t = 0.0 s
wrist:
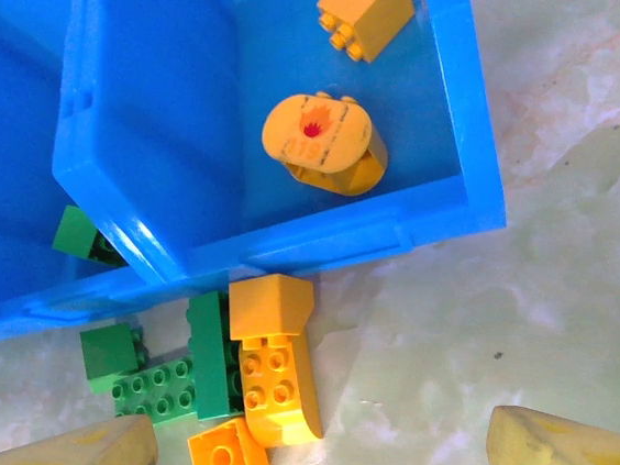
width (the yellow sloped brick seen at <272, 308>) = 3 centimetres
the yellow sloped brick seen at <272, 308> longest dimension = 4 centimetres
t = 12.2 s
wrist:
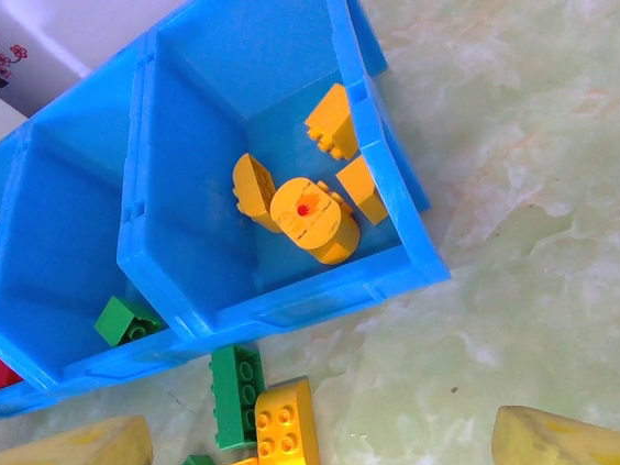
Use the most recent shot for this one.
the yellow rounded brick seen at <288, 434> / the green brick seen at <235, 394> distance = 4 centimetres
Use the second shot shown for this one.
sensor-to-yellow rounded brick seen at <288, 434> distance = 25 centimetres
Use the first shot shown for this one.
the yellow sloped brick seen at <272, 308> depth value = 20 centimetres
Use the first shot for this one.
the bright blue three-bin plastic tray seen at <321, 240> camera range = 18 centimetres
